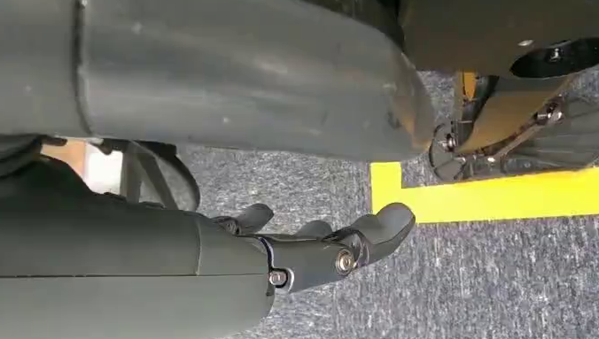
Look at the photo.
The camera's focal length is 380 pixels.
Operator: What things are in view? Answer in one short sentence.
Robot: There is a dark robotic hand, other dark robot parts, a grey carpet and a yellow strip on the floor.
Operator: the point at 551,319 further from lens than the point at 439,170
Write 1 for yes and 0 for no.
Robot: 0
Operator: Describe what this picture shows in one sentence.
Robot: Dark grey robot parts, including a hand with jointed fingers, are seen above a speckled grey carpet marked with a yellow strip.
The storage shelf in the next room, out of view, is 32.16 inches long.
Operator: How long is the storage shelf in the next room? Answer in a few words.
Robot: 32.16 inches
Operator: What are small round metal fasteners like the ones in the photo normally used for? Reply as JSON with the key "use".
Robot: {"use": "holding parts together"}
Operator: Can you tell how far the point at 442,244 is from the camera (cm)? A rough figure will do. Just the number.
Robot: 63
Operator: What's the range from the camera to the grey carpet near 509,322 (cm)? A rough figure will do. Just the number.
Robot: 54
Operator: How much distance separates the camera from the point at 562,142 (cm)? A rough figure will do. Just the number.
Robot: 52
